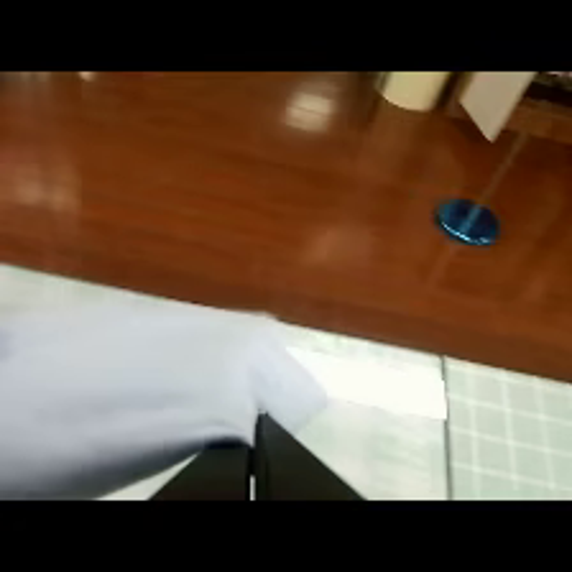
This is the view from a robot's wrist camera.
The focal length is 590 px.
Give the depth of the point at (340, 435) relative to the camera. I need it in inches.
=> 26.6 in.
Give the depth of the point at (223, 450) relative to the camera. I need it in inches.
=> 6.4 in.
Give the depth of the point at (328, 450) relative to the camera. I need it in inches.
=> 26.1 in.
